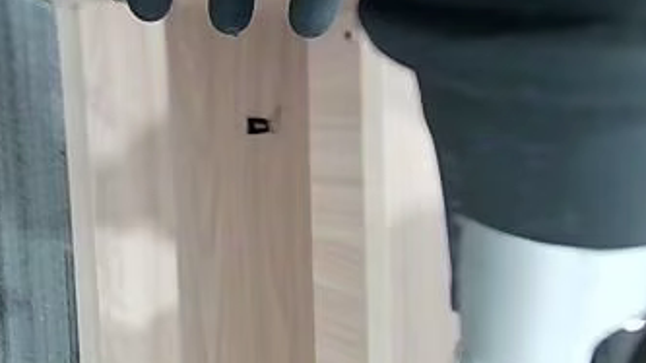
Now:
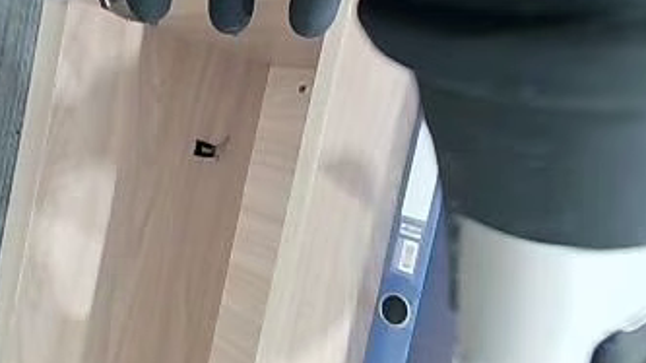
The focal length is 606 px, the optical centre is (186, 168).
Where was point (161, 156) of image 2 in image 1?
[214, 143]
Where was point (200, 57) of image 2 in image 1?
hidden
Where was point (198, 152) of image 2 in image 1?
[252, 130]
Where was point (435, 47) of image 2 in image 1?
on the gripper
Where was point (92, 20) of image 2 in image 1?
[107, 16]
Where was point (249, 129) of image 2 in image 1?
[300, 93]
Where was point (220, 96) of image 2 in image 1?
[262, 64]
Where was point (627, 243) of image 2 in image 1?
on the gripper
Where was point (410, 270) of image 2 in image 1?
hidden
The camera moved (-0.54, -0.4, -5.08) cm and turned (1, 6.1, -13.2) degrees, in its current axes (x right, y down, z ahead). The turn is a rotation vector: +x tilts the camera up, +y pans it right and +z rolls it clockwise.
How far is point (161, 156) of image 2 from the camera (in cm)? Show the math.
Same point in image 1: (214, 143)
Lens distortion: small
Without the rotation = (214, 143) rotated by (-1, -6.1, 13.2) degrees = (154, 153)
Parallax in x = 154 − 161 = -7 px, too small to triangulate
Depth by eye ≈ 80.5 cm
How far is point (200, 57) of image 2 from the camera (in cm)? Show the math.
Same point in image 1: hidden, so can't triangulate
Depth by eye ≈ 81.4 cm
